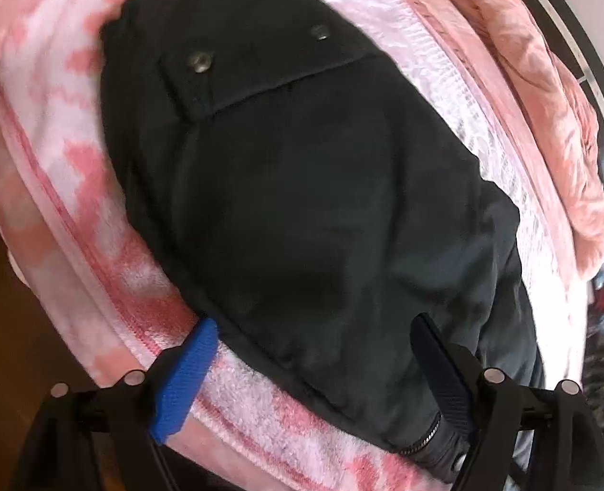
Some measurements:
<question>How much extra distance from the camera does the point at x=409, y=12 have compared with the point at x=230, y=327? (in cm)</question>
<answer>~22.8 cm</answer>
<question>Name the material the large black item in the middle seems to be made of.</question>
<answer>Woven fabric</answer>
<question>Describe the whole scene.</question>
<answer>A black garment with metal snaps and a zipper lies spread over pink and white patterned bedding. Dark gripper fingers, one with a blue pad, reach in from the bottom edge. A bunched peach-pink fabric is at the upper right, and a brown surface shows at the lower left.</answer>
<question>Judging from the image, how far is the spot at pixel x=295, y=180 from the point at x=230, y=327? (in cm)</question>
<answer>~7.1 cm</answer>
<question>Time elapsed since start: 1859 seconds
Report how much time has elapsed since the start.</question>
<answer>1859 seconds have elapsed since the start.</answer>
<question>Distance of the spot at pixel x=295, y=180 from the lens? (in cm)</question>
<answer>~13.0 cm</answer>
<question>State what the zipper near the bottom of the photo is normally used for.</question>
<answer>Fastening an opening closed</answer>
<question>How much larger is the depth of the point at x=498, y=45 than that of the point at x=90, y=85? (in cm)</question>
<answer>~52.2 cm</answer>
